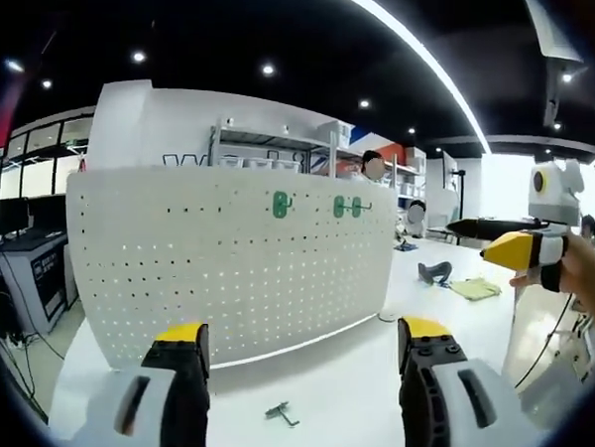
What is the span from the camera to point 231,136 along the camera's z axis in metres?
2.193

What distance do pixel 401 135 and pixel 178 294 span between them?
509.1 cm

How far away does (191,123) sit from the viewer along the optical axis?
7.318 feet

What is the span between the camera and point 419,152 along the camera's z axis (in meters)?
4.469

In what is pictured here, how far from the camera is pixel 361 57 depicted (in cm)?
195.4

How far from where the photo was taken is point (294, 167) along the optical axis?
94.07 inches

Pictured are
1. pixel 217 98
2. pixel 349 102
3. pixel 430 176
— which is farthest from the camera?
pixel 430 176

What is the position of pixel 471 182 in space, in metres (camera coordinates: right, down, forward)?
(4.713, -1.133, 4.154)

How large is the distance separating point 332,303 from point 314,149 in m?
2.772

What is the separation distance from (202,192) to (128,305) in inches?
8.86

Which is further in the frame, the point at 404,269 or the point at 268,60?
the point at 268,60

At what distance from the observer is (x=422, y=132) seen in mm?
3819

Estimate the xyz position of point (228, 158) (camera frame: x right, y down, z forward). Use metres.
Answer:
(-0.719, -0.678, 2.037)

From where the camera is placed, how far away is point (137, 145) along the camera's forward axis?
175.9 centimetres

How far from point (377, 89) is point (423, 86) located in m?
0.784

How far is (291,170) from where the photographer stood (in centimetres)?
237.1

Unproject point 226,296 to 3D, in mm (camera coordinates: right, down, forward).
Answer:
(-119, 121, 322)

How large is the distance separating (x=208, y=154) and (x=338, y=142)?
70.76 inches

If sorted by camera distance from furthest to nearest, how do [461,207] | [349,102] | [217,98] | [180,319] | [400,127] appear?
[400,127] > [349,102] > [217,98] > [461,207] > [180,319]

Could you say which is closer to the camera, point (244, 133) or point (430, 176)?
point (244, 133)

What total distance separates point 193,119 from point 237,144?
0.704m

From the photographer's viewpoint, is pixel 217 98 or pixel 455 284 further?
pixel 217 98

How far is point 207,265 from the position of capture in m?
0.301
